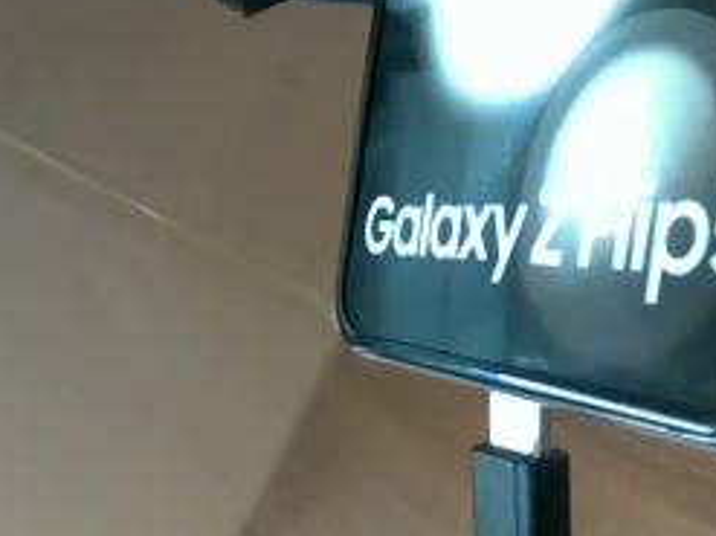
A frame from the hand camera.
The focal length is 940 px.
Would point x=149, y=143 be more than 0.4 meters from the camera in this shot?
yes
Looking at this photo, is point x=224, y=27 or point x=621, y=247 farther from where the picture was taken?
point x=224, y=27
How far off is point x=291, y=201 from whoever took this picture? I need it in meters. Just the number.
0.881
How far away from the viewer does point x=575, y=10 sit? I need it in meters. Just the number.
0.086
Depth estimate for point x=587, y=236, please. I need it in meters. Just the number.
0.081
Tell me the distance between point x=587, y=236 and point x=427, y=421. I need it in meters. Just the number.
0.635
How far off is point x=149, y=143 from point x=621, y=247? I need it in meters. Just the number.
0.792
